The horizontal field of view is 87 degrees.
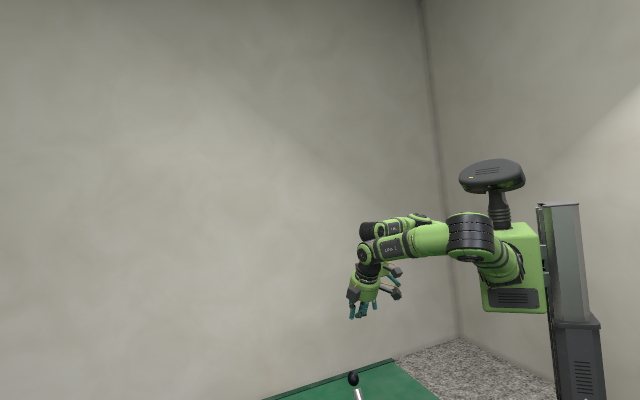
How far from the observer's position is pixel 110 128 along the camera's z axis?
198.4 centimetres

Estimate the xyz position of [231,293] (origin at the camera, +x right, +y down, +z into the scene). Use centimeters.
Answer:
(-57.6, 60.9, 219.4)

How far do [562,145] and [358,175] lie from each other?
1.244 meters

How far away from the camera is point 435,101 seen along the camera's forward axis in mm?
2721

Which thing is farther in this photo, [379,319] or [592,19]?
[379,319]

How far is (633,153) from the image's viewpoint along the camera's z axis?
60.63 inches

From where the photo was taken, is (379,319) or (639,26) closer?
(639,26)

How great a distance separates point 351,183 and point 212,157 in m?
0.994

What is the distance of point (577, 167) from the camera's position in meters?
1.773

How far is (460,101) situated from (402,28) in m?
0.770

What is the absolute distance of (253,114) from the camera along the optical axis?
7.437ft

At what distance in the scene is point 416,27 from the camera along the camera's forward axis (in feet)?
8.930

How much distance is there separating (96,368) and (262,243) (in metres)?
1.170

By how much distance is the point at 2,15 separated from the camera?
71.84 inches

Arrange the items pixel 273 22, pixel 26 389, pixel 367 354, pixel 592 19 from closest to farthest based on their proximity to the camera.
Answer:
1. pixel 592 19
2. pixel 26 389
3. pixel 273 22
4. pixel 367 354

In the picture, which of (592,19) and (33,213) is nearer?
(592,19)

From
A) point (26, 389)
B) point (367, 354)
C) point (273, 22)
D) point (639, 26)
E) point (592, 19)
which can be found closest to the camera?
point (639, 26)

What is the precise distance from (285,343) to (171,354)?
717 millimetres

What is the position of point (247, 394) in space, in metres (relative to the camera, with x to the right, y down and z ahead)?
(-0.476, 1.278, 2.214)

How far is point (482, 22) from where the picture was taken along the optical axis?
7.256ft

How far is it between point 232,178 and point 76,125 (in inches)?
35.92

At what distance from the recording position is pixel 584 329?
0.944m

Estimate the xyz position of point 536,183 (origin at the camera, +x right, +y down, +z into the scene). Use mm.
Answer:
(1284, -98, 1998)
